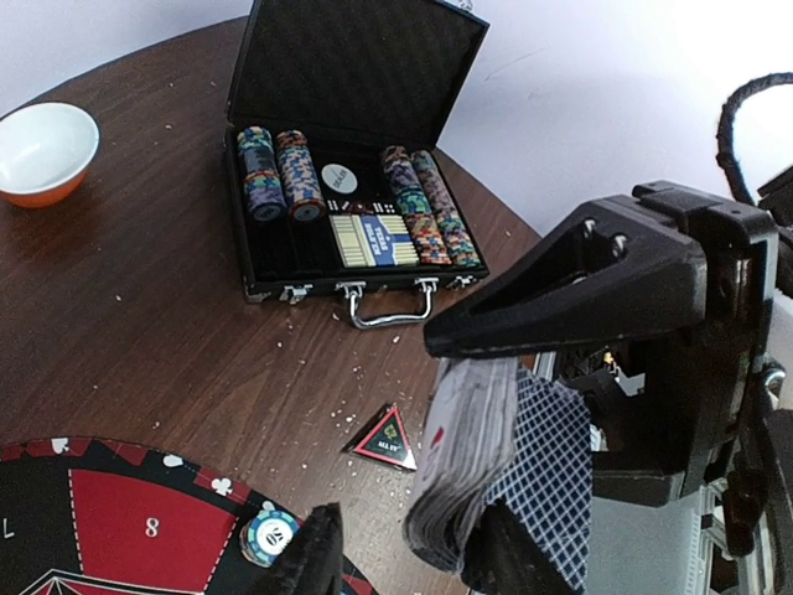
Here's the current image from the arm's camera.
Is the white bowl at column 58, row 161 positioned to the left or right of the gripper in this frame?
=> Hmm, left.
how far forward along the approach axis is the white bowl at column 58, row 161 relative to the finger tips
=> 25.0 cm from the fingertips.
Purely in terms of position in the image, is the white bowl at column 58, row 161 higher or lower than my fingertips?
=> The white bowl at column 58, row 161 is higher in the image.
